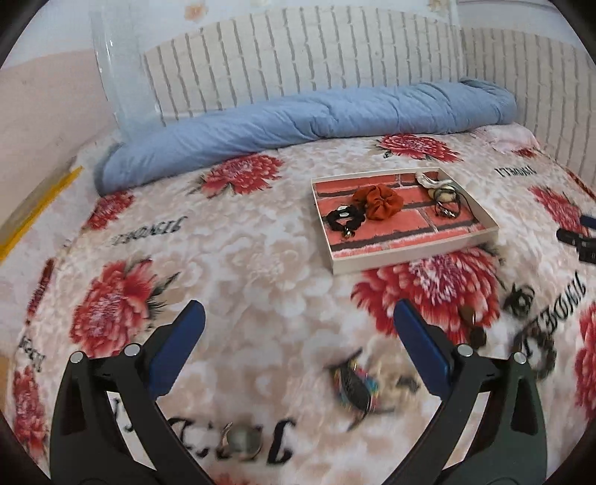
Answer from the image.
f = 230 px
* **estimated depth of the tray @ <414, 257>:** 32 cm
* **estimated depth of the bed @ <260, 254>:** 38 cm
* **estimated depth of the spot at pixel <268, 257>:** 37 cm
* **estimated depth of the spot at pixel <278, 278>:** 34 cm
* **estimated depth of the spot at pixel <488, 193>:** 41 cm
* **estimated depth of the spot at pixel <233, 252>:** 39 cm
